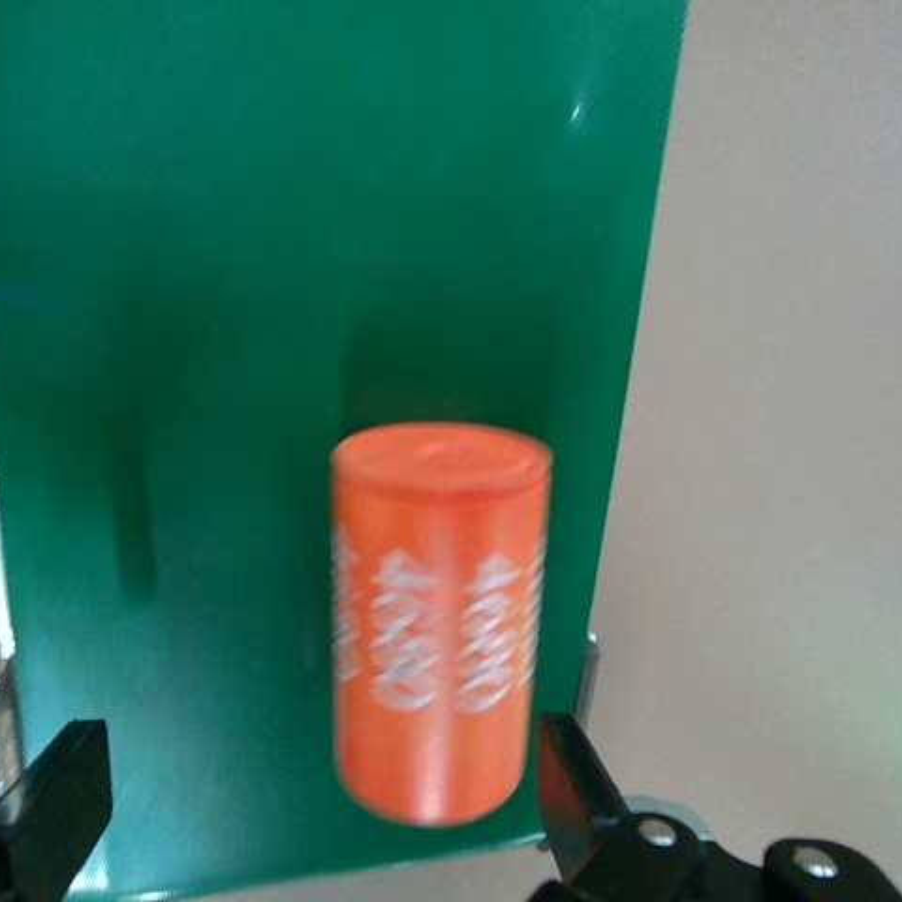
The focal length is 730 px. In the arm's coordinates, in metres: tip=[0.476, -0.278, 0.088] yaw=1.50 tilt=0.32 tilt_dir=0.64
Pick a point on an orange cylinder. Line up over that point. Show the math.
Orange cylinder: pixel (440, 621)
Spot straight below the gripper: (313, 668)
Error right in the image ≈ 0.023 m
Error up in the image ≈ 0.034 m
Image right, in the arm's axes = (cos(yaw), sin(yaw)) = (cos(1.50), sin(1.50)) = (0.071, 0.997)
Image up, in the arm's axes = (-sin(yaw), cos(yaw)) = (-0.997, 0.071)
Move = error right × image right + error up × image up = 0.023 × (0.071, 0.997) + 0.034 × (-0.997, 0.071) = (-0.032, 0.025) m
New position = tip + move = (0.476, -0.278) + (-0.032, 0.025) = (0.444, -0.253) m
Distance to move = √((-0.032)² + 0.025²) = 0.041 m
Lined up to begin with (within 0.02 m)? 0.041 ≥ 0.02, so no
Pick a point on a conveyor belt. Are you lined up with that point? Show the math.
Conveyor belt: pixel (237, 280)
Spot straight below the gripper: (313, 668)
Error right in the image ≈ -0.012 m
Error up in the image ≈ 0.098 m
Image right, in the arm's axes = (cos(yaw), sin(yaw)) = (cos(1.50), sin(1.50)) = (0.071, 0.997)
Image up, in the arm's axes = (-sin(yaw), cos(yaw)) = (-0.997, 0.071)
Move = error right × image right + error up × image up = -0.012 × (0.071, 0.997) + 0.098 × (-0.997, 0.071) = (-0.099, -0.005) m
New position = tip + move = (0.476, -0.278) + (-0.099, -0.005) = (0.377, -0.283) m
Distance to move = √((-0.099)² + (-0.005)²) = 0.099 m
Lined up (within 0.02 m)? 0.099 ≥ 0.02, so no
